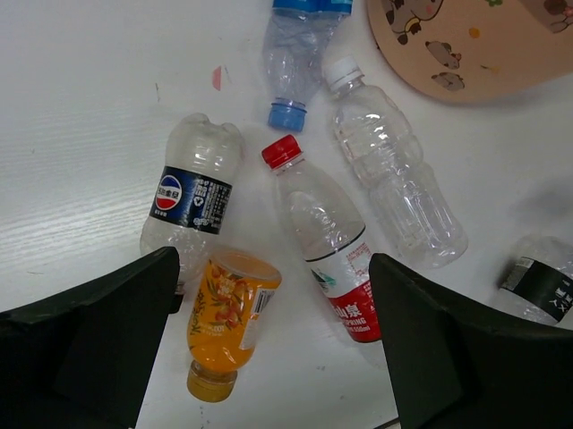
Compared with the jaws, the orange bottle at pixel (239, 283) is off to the left.
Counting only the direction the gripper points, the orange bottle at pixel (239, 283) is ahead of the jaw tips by 4 centimetres.
